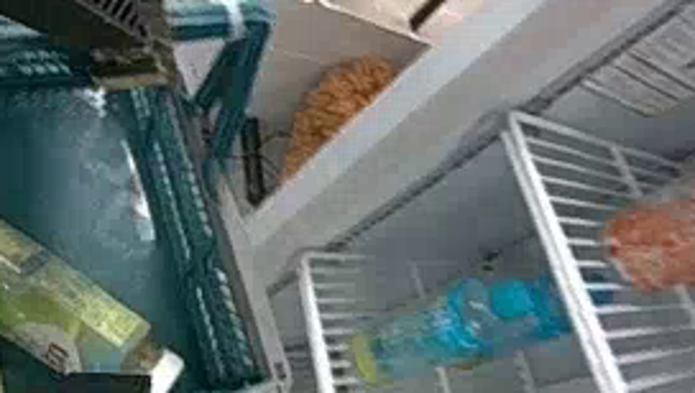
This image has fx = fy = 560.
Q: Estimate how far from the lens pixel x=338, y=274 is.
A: About 65.7 centimetres from the camera.
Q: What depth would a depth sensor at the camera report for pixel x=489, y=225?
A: Close to 67.9 centimetres.
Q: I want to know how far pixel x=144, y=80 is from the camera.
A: 17.3 centimetres.
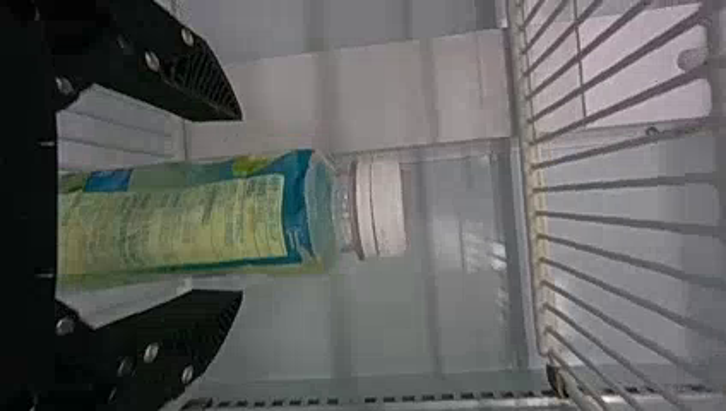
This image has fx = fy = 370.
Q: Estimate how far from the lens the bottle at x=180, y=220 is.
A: About 13.8 centimetres from the camera.
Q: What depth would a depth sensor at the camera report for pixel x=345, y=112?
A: Close to 29.5 centimetres.
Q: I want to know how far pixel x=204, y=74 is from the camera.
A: 16.0 centimetres.
